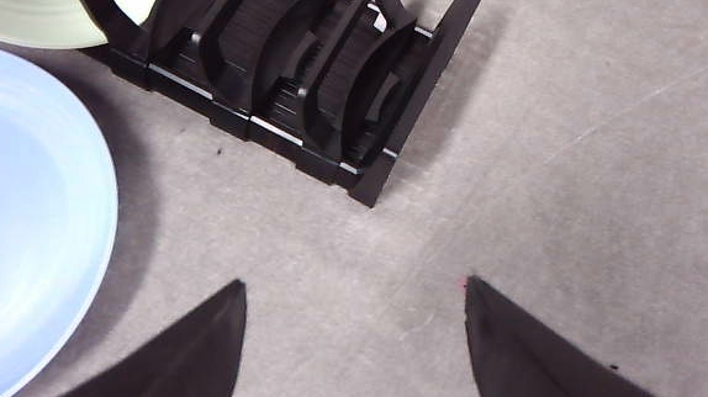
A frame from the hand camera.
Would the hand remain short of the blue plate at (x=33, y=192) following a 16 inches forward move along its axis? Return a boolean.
false
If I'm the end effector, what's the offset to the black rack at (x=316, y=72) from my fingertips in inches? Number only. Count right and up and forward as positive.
-0.7, 0.7, 6.1
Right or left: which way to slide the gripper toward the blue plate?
left
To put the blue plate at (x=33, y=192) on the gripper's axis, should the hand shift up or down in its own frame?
down
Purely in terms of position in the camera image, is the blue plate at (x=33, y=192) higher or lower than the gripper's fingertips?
higher
